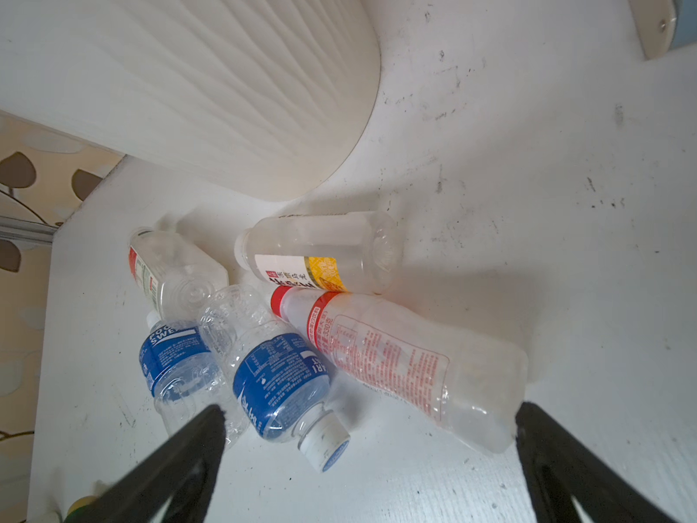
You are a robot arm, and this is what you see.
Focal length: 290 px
Splitting the image down the middle, would the right piece hold less or more of the red-printed bottle located at (x=458, y=373) than the left piece?
more
To increase the gap between the red-printed bottle located at (x=458, y=373) and the blue-labelled bottle located at (x=275, y=373) by moving only the red-printed bottle located at (x=458, y=373), do I sweep it left or right in the image?
right
